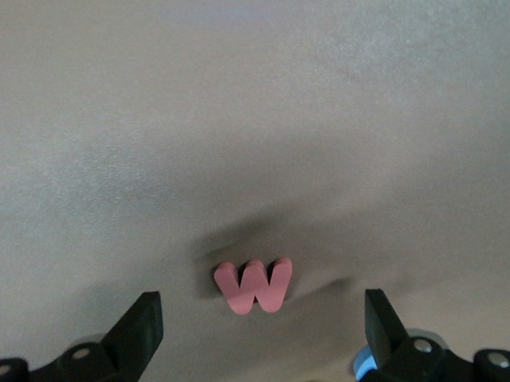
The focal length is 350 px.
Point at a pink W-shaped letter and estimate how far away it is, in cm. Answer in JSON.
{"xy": [254, 286], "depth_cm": 16.0}
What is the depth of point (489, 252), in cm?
16.4
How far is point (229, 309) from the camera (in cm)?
17.1
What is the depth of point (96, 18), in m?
0.149
